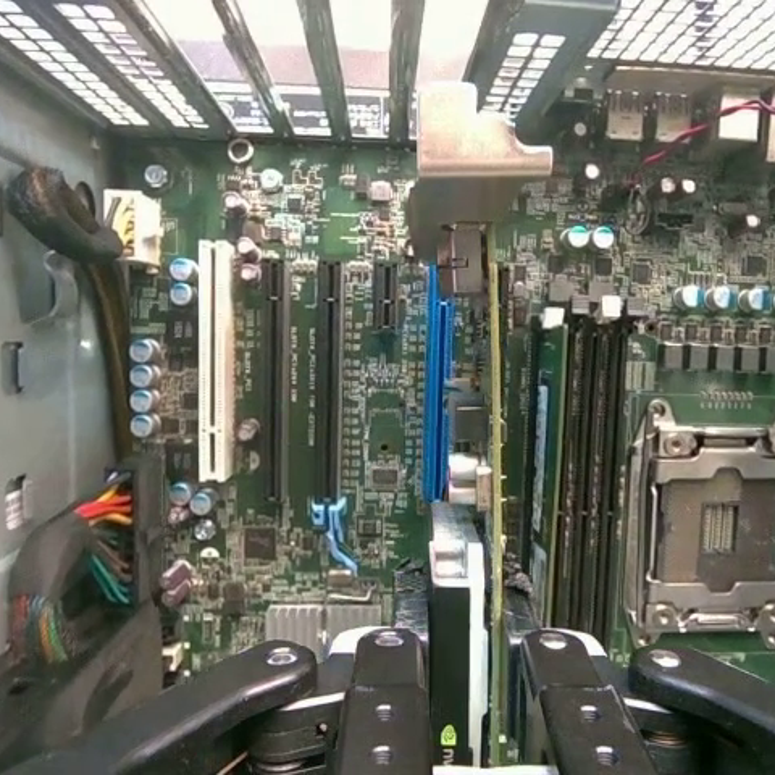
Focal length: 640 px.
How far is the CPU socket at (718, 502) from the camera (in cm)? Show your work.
Real size ≈ 8.3 cm
Endpoints: (713, 630), (721, 426)
Size in pixels = √((721 − 713)² + (630 − 426)²) = 204 px
Depth = focal length × real size ÷ size in pixels = 640 × 8.3 ÷ 204 = 26.0 cm
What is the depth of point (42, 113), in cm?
18.6
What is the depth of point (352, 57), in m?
0.165
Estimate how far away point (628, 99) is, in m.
0.223
